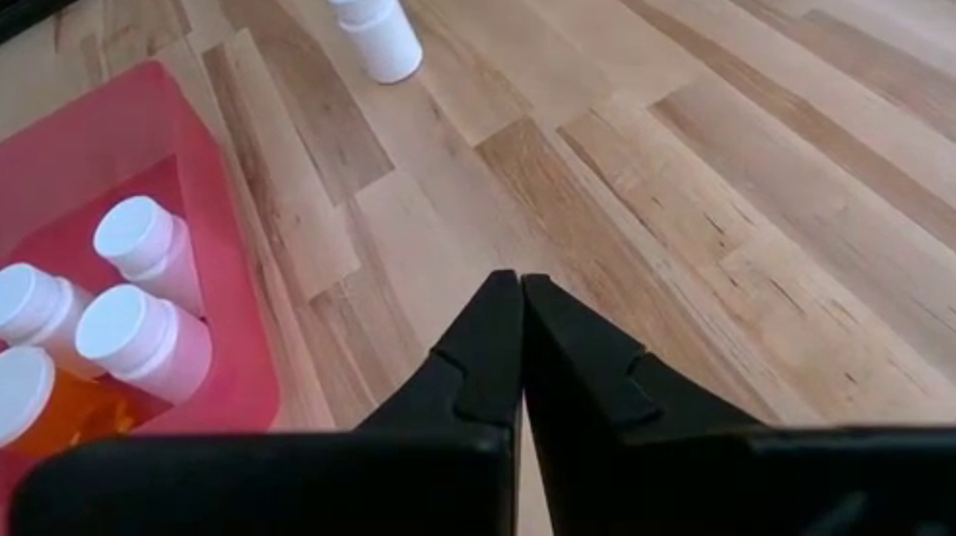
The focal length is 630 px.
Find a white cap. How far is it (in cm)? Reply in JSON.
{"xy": [4, 397], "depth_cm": 27.6}
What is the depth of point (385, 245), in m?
0.35
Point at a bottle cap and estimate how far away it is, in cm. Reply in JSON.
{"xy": [121, 331], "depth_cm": 27.1}
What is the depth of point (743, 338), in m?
0.26
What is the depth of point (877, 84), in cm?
31.1
